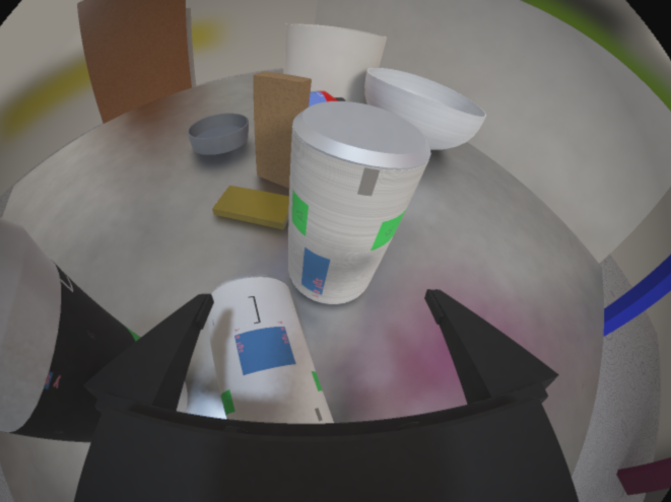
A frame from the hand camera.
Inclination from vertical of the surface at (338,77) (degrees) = 2
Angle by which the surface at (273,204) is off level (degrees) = 0
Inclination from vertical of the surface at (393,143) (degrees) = 90
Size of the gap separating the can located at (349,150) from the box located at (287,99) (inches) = 2.7
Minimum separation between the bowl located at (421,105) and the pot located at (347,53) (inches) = 0.3
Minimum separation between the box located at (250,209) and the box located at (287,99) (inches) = 0.8
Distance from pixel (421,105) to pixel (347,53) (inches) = 6.4
